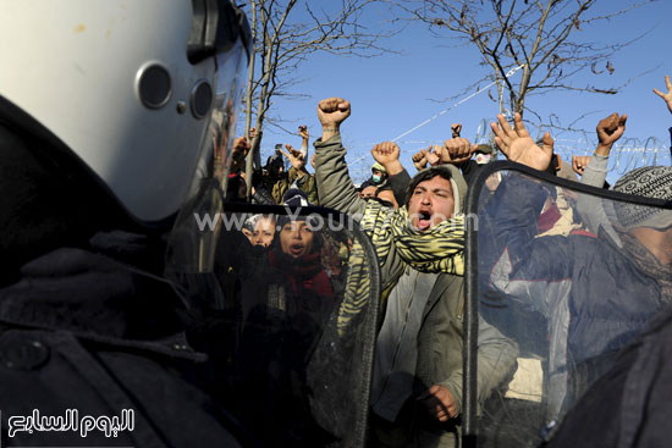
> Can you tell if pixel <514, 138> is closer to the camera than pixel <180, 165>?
No.
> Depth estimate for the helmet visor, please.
~69.7 centimeters.
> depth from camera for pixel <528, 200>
~67.7 centimeters.
